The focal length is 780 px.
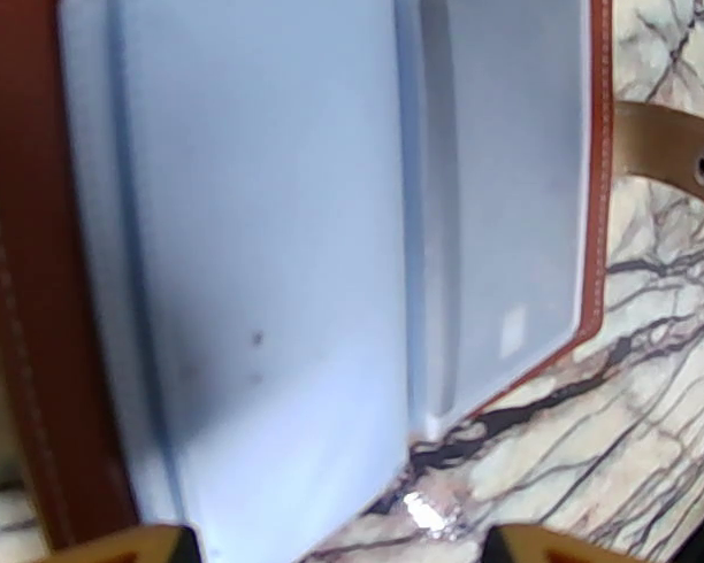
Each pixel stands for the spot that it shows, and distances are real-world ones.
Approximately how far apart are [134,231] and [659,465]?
0.287 metres

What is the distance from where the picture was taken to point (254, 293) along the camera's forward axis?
10.5 cm

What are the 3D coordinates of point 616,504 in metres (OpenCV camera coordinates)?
(0.104, 0.091, 0.283)

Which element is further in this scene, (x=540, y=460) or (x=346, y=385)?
(x=540, y=460)

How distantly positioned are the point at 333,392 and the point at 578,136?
0.285 ft

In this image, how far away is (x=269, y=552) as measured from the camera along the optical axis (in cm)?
12.0

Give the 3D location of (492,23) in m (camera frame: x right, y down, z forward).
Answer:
(0.026, -0.047, 0.135)

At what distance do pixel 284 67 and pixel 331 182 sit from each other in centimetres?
2.0

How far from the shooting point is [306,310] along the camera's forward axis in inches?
4.47

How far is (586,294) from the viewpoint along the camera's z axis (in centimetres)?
19.2

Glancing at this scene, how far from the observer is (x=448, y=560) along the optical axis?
0.654ft

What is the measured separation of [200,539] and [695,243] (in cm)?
22.8

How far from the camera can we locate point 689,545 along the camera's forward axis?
15.87 inches

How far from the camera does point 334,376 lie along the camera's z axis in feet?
0.402

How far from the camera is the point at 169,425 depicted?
0.100 meters

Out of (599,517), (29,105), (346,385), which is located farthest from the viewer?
(599,517)

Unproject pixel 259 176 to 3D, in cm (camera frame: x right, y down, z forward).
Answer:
(-1.2, -1.4, 10.0)

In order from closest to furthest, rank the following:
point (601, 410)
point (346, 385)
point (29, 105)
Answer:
point (29, 105)
point (346, 385)
point (601, 410)

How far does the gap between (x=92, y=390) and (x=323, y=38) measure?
0.057m

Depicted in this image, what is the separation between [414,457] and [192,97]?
0.111 meters

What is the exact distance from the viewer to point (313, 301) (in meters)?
0.115
